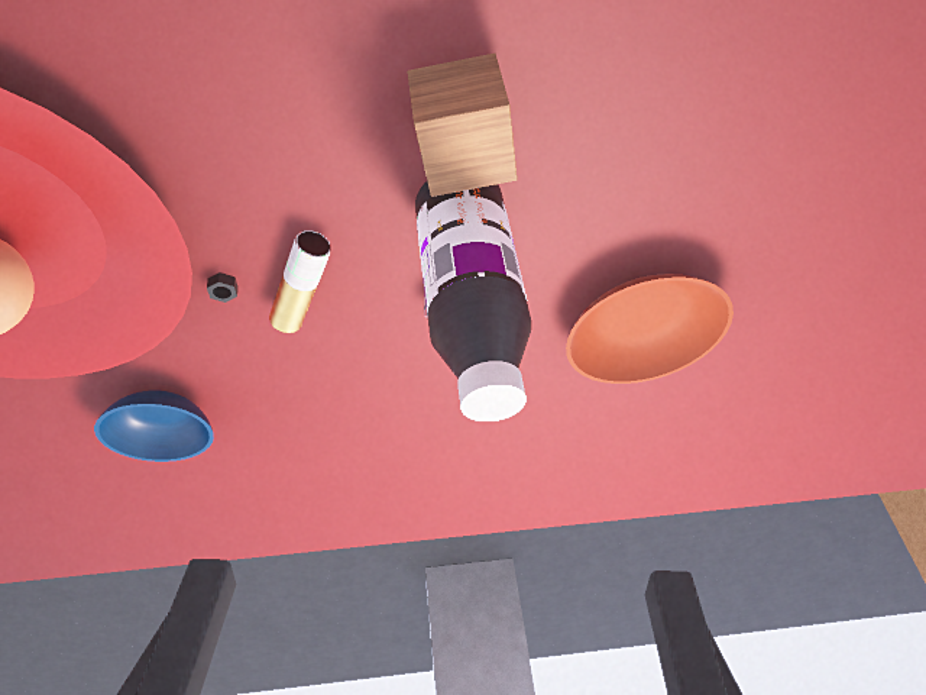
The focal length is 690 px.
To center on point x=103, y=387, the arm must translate left.
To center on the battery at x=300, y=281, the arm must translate left.
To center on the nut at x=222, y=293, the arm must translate left.
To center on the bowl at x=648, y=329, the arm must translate right.
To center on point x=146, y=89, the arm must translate left.
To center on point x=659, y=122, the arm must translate right.
